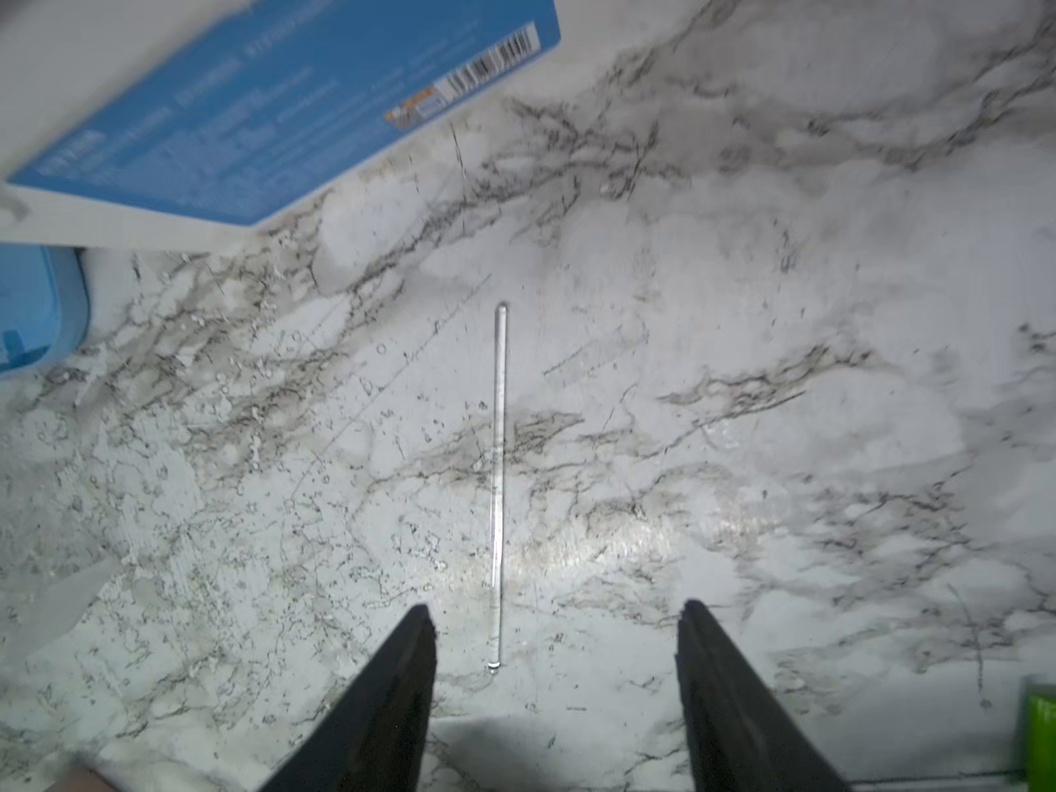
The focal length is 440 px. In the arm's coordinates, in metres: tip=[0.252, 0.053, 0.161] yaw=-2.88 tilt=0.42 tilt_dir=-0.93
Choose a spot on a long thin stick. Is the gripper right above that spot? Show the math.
Long thin stick: pixel (503, 309)
Going straight down, the gripper lands at: (588, 457)
Error right in the picture ≈ -0.044 m
Error up in the picture ≈ 0.074 m
Picture right, in the arm's axes = (cos(yaw), sin(yaw)) = (cos(-2.88), sin(-2.88)) = (-0.966, -0.259)
Picture up, in the arm's axes = (-sin(yaw), cos(yaw)) = (0.259, -0.966)
Move = error right × picture right + error up × picture up = -0.044 × (-0.966, -0.259) + 0.074 × (0.259, -0.966) = (0.062, -0.060) m
Goal = tip + move = (0.252, 0.053) + (0.062, -0.060) = (0.314, -0.007) m
Distance to move = √(0.062² + (-0.060)²) = 0.086 m
Lined up (within 0.02 m)? 0.086 ≥ 0.02, so no
